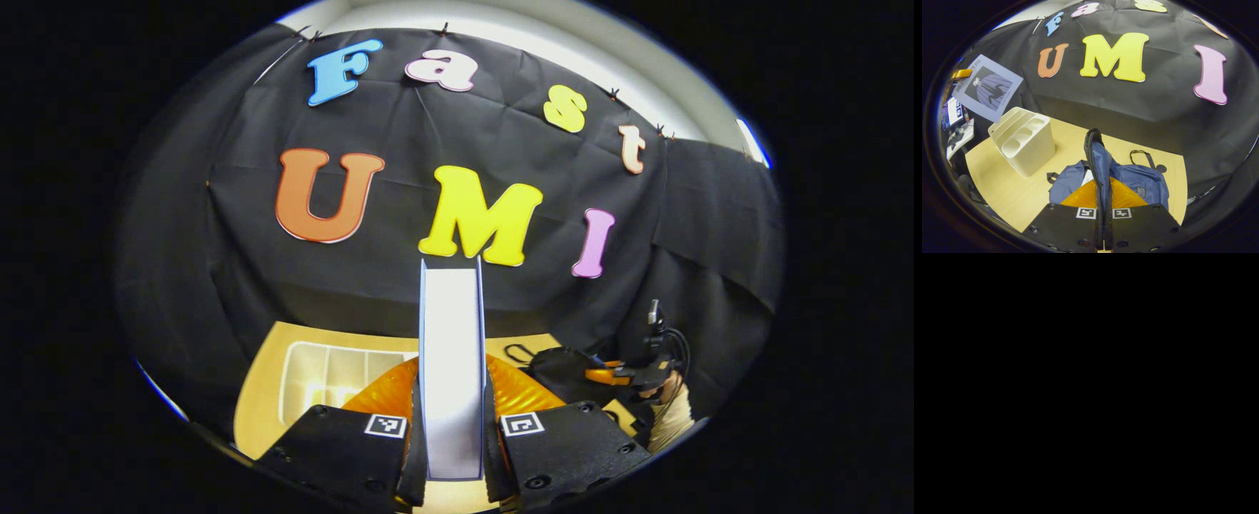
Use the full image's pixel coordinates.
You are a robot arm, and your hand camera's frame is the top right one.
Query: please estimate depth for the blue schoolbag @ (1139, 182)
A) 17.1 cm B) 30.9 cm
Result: B)
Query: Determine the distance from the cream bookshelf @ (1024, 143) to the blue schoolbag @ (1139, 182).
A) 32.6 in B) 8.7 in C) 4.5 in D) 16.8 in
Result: D)
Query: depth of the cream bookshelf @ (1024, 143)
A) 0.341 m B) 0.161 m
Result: A)
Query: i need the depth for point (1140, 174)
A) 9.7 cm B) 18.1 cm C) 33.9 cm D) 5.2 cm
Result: C)
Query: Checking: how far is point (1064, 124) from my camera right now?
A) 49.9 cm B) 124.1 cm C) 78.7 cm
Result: C)
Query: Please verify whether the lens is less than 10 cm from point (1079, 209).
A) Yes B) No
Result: A)
